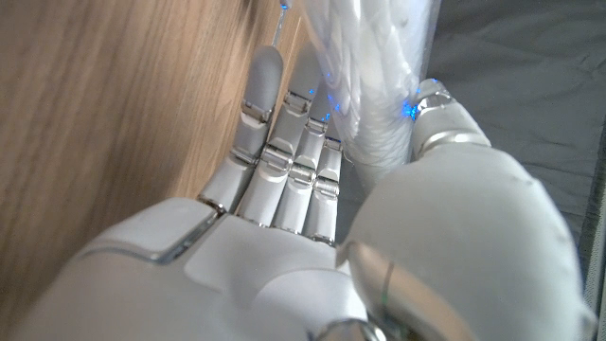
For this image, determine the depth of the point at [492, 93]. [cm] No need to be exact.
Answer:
I'd estimate 60 cm.
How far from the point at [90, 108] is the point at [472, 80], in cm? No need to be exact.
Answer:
I'd say 80 cm.
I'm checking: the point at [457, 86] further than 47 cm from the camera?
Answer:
Yes
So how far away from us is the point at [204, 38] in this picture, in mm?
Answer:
Roughly 190 mm from the viewpoint.
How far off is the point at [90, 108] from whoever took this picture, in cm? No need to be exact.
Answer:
It's about 12 cm away.
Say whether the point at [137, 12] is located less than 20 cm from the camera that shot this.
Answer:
Yes
